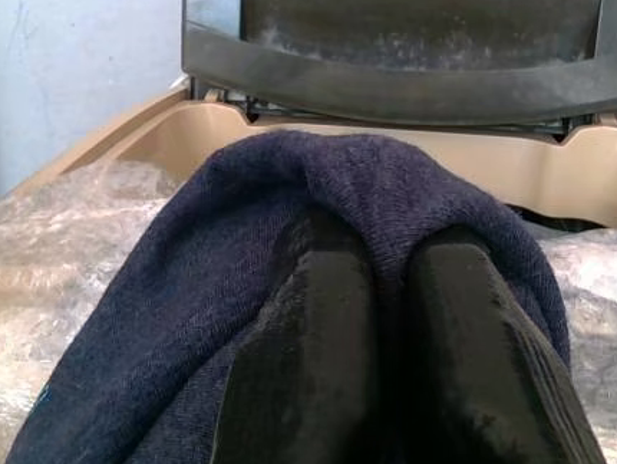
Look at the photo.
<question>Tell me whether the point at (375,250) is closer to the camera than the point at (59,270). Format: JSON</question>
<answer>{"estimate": true}</answer>
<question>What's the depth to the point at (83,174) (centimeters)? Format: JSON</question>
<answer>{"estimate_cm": 34.4}</answer>
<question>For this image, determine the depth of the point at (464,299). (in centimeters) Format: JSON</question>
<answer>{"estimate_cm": 6.5}</answer>
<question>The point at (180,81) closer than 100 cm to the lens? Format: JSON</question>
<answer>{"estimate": true}</answer>
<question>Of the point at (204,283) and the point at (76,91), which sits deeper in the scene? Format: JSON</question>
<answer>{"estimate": "point at (76,91)"}</answer>
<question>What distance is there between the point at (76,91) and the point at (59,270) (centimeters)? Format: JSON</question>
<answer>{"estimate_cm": 56.3}</answer>
